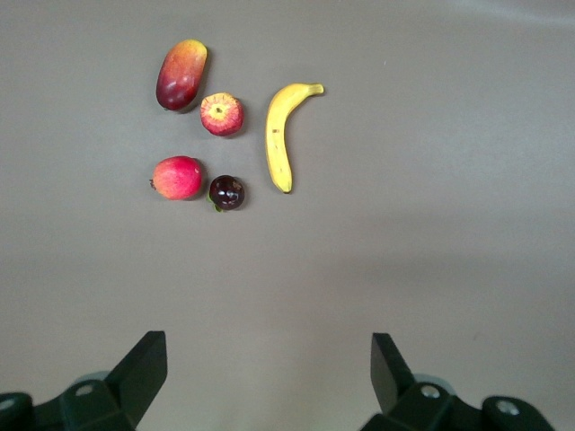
Query: Say the depth of the table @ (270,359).
Options: 1.586 meters | 1.032 meters | 2.438 meters | 0.671 meters
Result: 0.671 meters
Query: How far off is the apple from whoever took this picture?
Options: 0.553 meters | 0.289 meters
Result: 0.553 meters
Query: how wide the apple is?
Options: 0.148 meters | 0.101 meters | 0.069 meters | 0.216 meters
Result: 0.069 meters
Query: Could you work out the distance between the apple @ (220,115) and the banana @ (279,137)?
Options: 0.167 meters | 0.102 meters
Result: 0.102 meters
